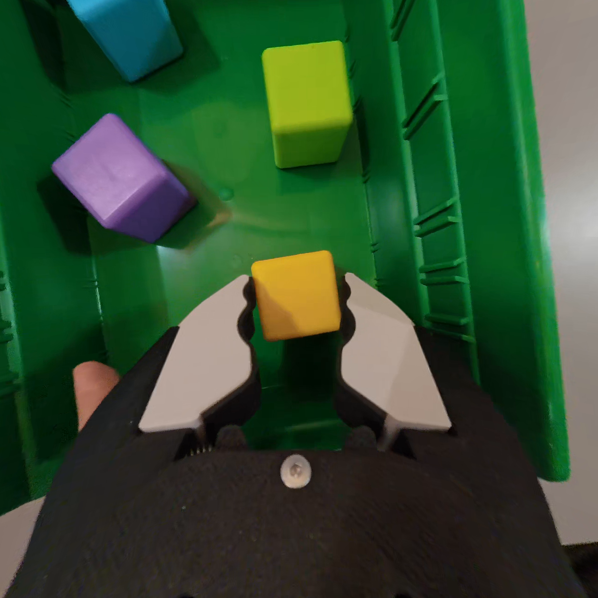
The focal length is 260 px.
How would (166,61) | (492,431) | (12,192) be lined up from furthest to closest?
1. (166,61)
2. (12,192)
3. (492,431)

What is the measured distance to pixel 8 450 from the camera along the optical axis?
11.4 cm

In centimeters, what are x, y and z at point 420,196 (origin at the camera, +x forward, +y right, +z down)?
(11.8, 5.7, -4.8)

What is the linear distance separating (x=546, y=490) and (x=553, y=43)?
0.311 metres

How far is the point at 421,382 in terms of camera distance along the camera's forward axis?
72 millimetres

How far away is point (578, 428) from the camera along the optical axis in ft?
0.590

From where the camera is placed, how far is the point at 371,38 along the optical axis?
0.136 metres

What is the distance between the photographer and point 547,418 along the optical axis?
75 millimetres

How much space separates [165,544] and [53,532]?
0.074 feet

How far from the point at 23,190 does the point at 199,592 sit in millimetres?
184

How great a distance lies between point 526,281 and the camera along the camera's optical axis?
76 millimetres

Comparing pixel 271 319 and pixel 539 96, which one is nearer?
pixel 271 319

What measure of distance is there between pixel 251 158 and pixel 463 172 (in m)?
0.127

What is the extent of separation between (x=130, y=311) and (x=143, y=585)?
0.525 feet

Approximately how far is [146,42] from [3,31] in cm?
6.5

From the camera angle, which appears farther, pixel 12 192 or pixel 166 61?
pixel 166 61

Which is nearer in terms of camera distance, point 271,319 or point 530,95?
point 530,95

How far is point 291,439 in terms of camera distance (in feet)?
0.425

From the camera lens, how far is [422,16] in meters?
0.100

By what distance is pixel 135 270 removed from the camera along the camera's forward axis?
0.167 metres

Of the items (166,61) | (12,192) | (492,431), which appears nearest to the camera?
(492,431)

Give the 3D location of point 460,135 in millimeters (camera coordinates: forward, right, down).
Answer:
(92, 59, -59)

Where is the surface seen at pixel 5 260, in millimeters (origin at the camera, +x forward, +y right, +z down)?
(119, -135, -18)
